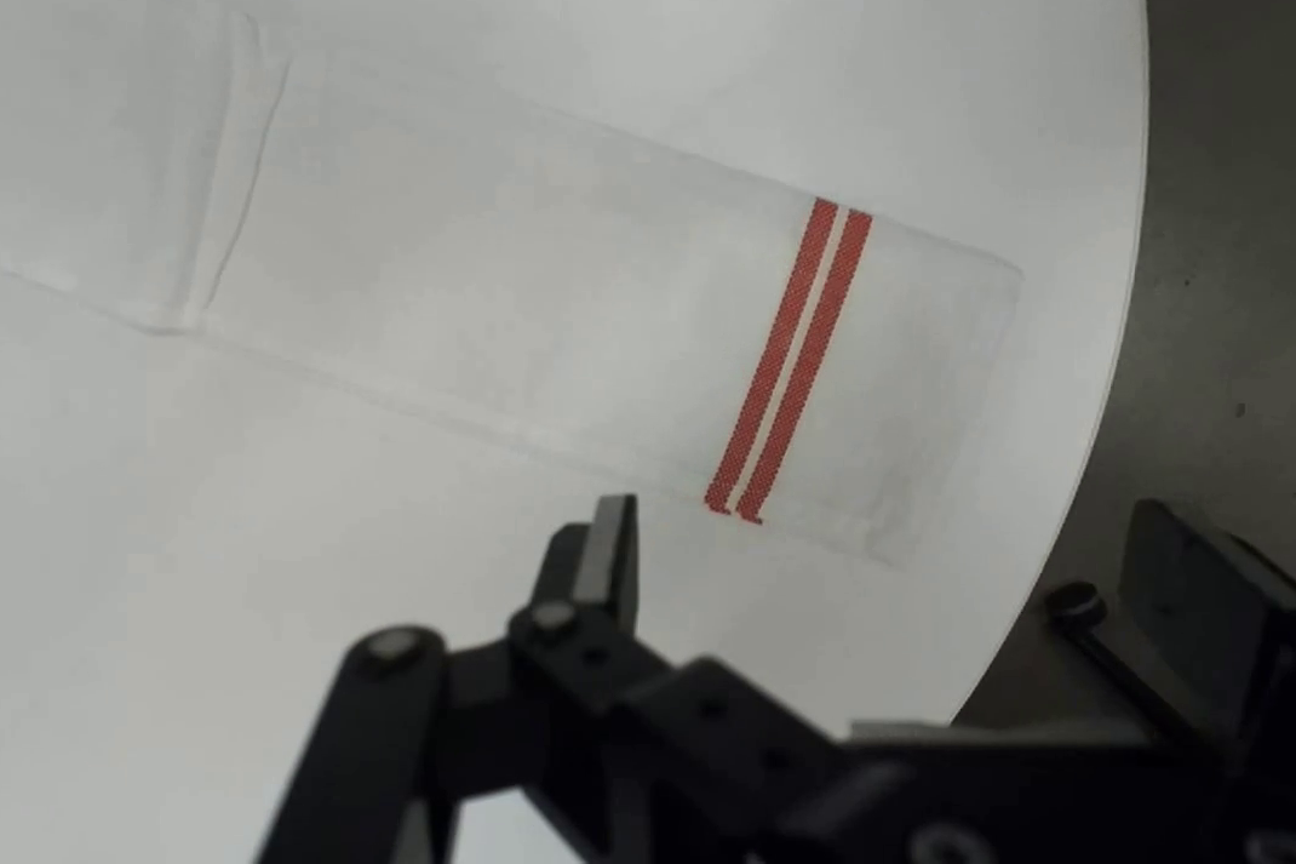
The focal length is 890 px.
Teleop here, how wide is the white towel at 641,314 so I can set the jaws in m?
=> 0.138
Tell me the actual length of the white towel at 641,314. Use m.
=> 0.324
